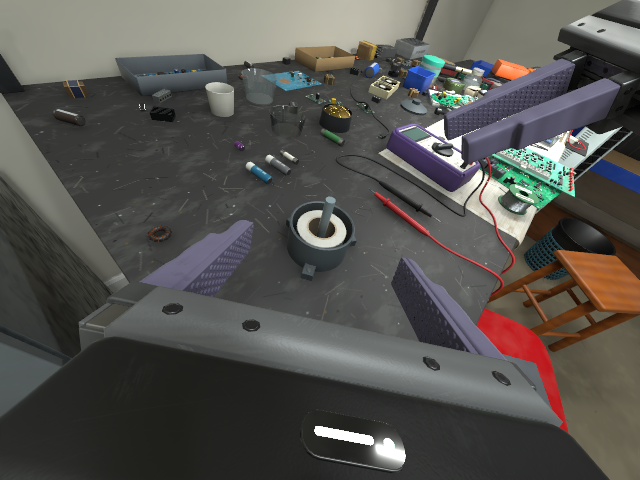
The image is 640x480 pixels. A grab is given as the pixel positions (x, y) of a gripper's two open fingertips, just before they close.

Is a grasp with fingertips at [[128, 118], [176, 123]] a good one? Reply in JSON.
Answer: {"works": false, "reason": "slips"}

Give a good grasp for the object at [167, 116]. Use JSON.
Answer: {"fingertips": [[143, 123], [180, 109]]}

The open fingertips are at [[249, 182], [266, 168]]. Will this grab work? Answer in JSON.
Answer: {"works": true}

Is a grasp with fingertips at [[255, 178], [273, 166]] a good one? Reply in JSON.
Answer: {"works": false, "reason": "blocked"}

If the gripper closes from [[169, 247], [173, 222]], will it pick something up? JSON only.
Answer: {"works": false, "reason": "slips"}

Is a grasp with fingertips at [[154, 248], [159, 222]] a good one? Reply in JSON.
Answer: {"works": true}

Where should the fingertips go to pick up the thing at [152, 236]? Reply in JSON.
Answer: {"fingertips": [[150, 250], [168, 220]]}

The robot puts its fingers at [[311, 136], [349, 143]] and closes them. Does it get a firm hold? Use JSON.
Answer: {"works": false, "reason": "slips"}

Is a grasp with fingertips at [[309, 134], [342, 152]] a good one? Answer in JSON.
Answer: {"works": false, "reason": "misses"}

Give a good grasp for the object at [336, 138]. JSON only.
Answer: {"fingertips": [[314, 131], [347, 148]]}

